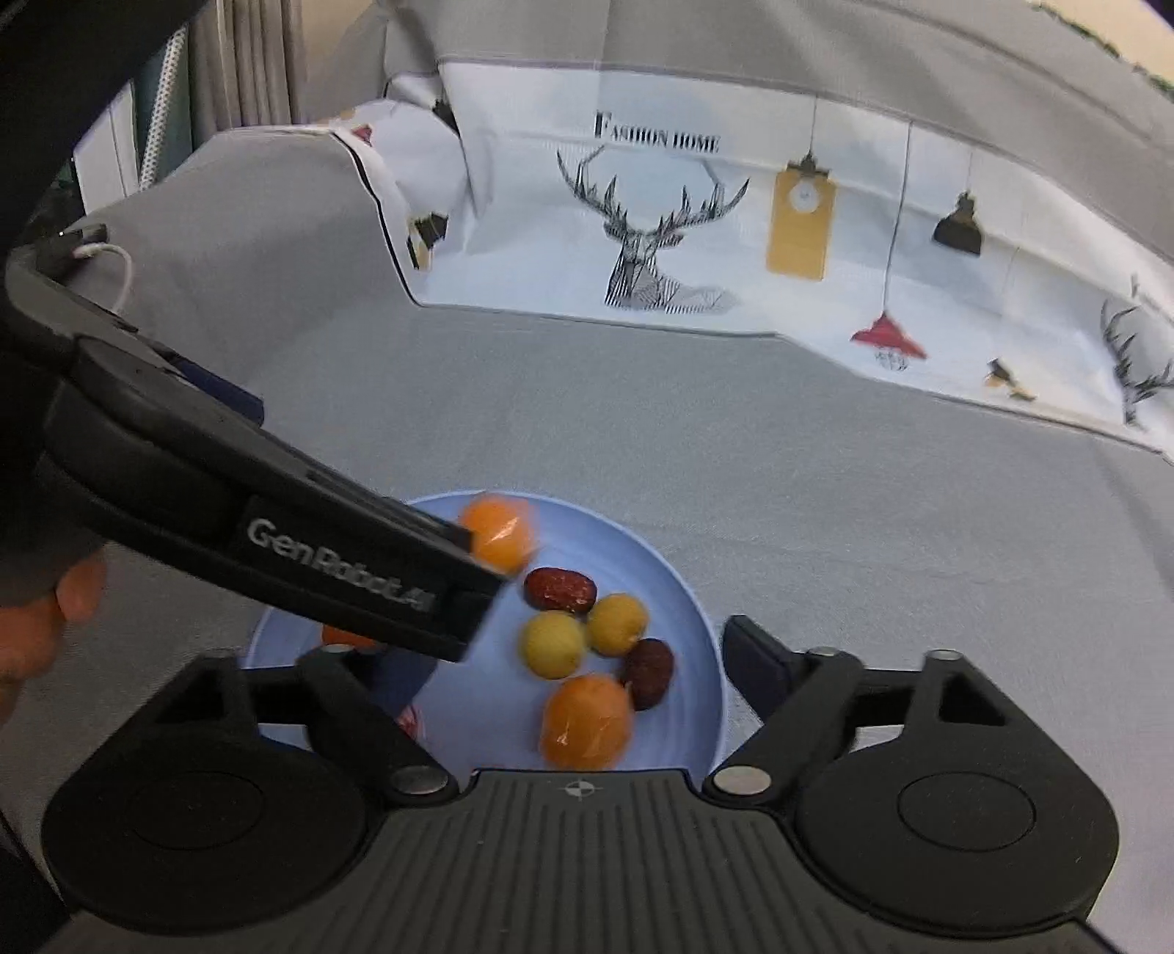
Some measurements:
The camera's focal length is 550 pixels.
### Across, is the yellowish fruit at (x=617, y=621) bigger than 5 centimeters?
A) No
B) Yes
A) No

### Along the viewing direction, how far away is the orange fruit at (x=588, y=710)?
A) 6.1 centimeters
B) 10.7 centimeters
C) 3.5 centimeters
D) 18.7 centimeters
D) 18.7 centimeters

